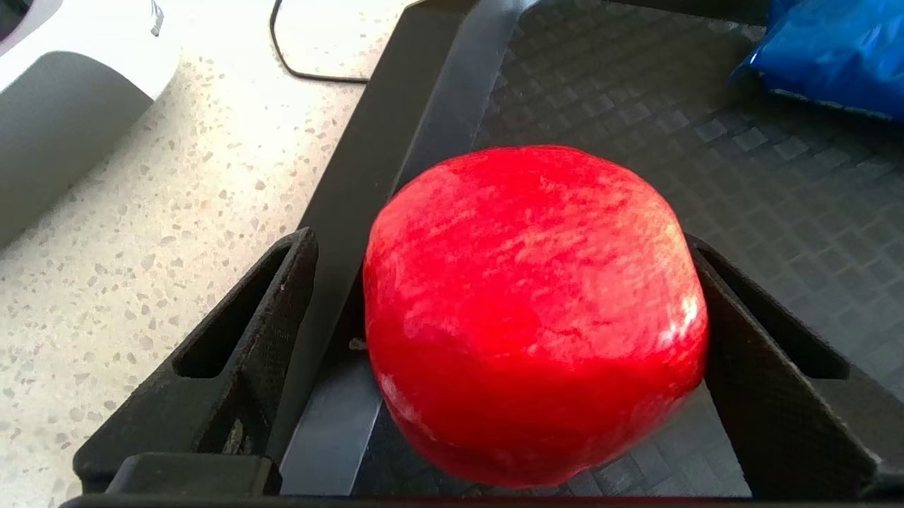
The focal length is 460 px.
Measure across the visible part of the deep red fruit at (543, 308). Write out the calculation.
Actual size ≈ 6.7 cm
Opposite edges: (372, 364), (692, 260)
Size in the image = √((692 - 372)² + (364 - 260)²) = 336 px
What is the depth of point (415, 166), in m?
0.160
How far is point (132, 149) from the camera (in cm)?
19.9
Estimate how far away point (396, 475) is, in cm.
14.1
